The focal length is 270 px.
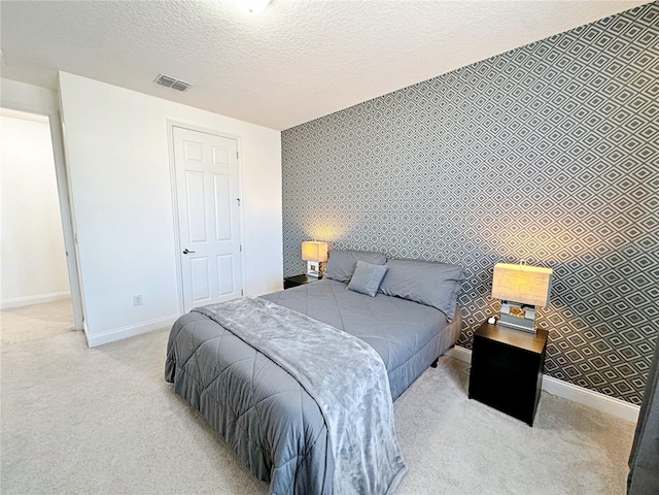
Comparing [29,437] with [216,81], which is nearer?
[29,437]

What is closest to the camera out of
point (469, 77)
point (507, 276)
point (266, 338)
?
point (266, 338)

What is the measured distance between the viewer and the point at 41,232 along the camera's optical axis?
396 cm

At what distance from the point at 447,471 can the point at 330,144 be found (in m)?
3.30

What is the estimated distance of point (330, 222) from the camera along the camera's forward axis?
361 centimetres

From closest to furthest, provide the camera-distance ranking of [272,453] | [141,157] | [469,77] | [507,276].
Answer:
[272,453]
[507,276]
[469,77]
[141,157]

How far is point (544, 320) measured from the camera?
2111mm

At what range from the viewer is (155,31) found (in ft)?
6.16

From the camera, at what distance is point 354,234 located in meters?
3.34

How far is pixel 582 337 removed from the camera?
6.45 feet

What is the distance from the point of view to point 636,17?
1668 mm

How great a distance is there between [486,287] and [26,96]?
15.5 feet

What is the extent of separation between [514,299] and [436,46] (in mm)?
1951

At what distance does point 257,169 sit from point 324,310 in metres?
2.66

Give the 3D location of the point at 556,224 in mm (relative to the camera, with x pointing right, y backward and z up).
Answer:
(1685, -2010, 172)

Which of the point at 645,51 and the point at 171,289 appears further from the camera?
the point at 171,289

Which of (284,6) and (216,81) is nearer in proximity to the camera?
(284,6)

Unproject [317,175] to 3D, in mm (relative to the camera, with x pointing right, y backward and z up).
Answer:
(-162, -3693, 976)

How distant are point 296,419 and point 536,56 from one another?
2.85m

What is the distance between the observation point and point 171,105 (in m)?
3.09

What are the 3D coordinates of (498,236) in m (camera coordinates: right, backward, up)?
(1.42, -2.28, 0.09)

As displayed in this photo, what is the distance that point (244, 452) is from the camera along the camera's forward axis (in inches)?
53.4

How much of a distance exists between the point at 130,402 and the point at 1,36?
2.75 m
